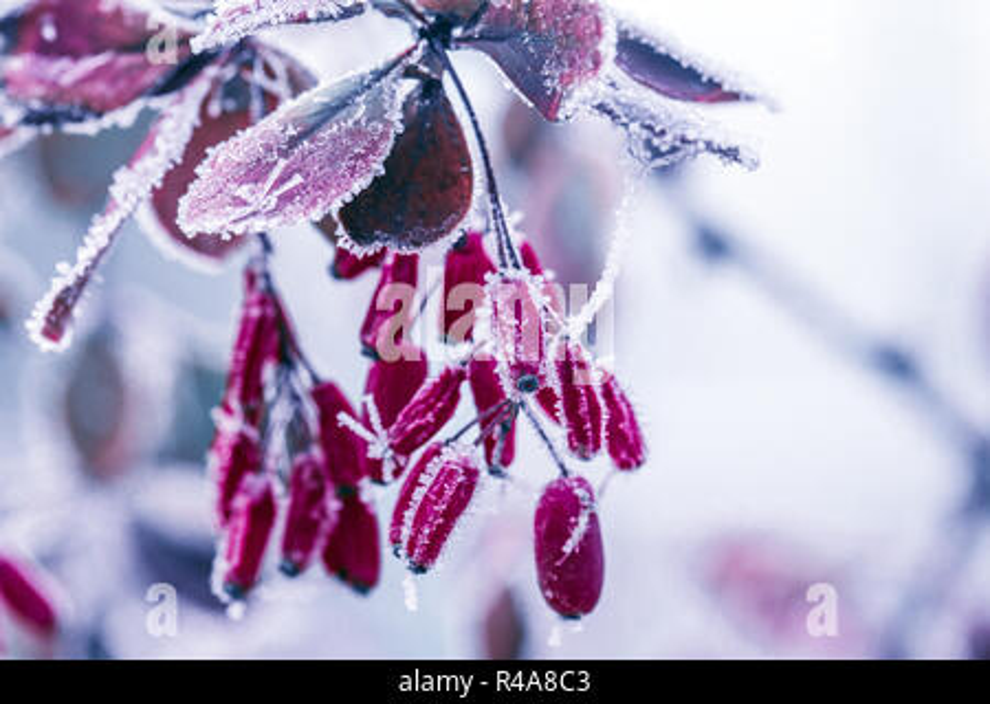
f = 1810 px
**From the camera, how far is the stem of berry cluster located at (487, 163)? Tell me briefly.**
Around 11.6 cm.

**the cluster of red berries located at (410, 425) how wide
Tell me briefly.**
2.8 cm

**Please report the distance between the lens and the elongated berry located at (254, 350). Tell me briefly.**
13.4 cm from the camera.

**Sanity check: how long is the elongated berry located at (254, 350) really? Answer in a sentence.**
It comes to about 1.1 cm.

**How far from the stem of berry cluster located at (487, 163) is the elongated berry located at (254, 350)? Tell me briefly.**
Somewhere around 2.7 cm.

